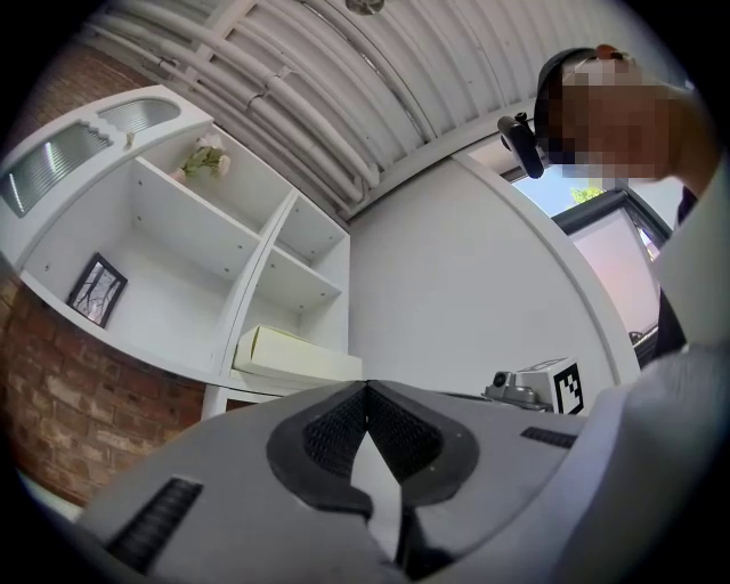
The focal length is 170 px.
Q: the depth at point column 219, row 386, in centimeters? Digits only.
A: 21.1
Q: Is point column 471, row 383 more in the foreground than point column 413, row 303? Reply YES or NO.
A: YES.
Q: From where the camera sits, does point column 316, row 144 lie nearer than point column 248, row 241? Reply YES or NO.
A: NO.
Q: For the log: distance between point column 248, row 241 and point column 337, row 233, in centimeters? Digits only.
A: 42.7
Q: Find out if point column 337, row 233 is farther than 100 cm from the camera
Reply YES or NO.
A: NO.
Q: Camera distance of point column 454, row 216, in centimeters? Digits only.
A: 88.8
Q: Using depth, how far is point column 471, row 383 from point column 316, row 144, in centimeters? Digits only.
A: 172.2
